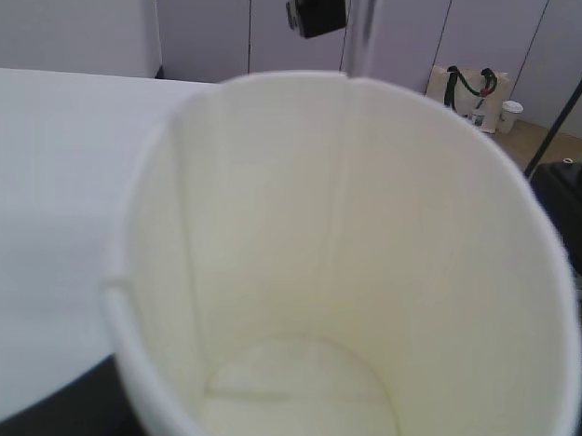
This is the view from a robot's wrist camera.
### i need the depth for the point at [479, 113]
It's 2.45 meters away.

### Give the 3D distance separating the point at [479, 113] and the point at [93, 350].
I get 2.57 meters.

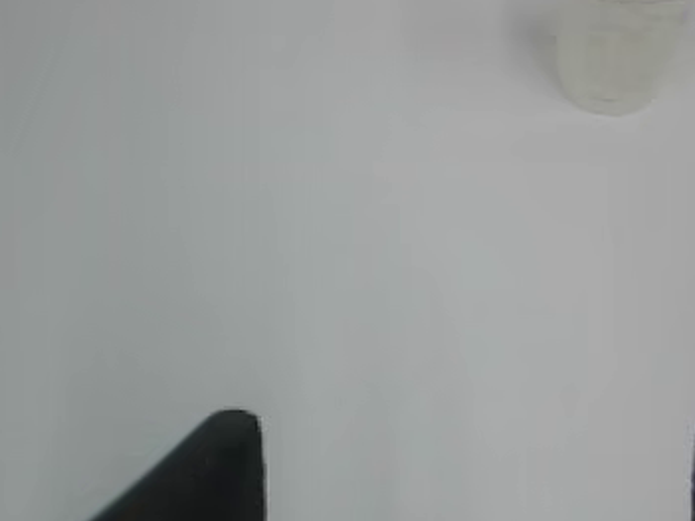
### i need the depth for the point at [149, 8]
It's 0.54 meters away.

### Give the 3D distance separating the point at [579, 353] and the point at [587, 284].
I get 0.04 meters.

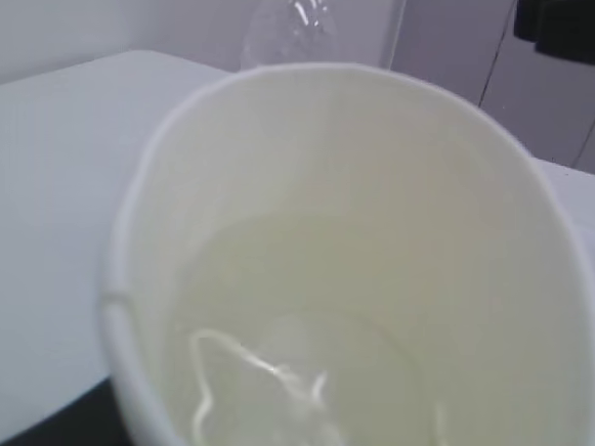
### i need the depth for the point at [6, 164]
It's 0.34 meters away.

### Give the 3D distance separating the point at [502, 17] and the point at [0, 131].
I get 2.43 meters.

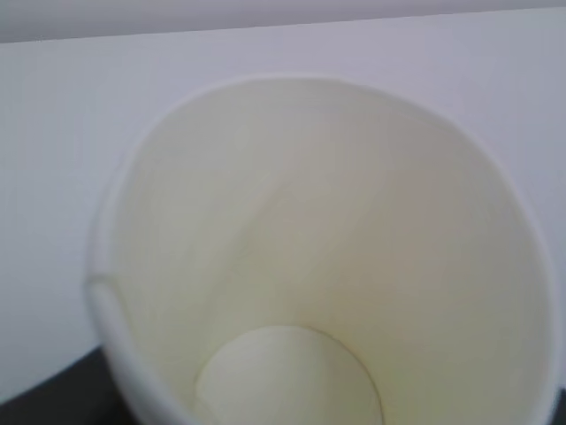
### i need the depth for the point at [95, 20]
It's 0.32 meters away.

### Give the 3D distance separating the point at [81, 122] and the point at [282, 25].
I get 0.19 meters.

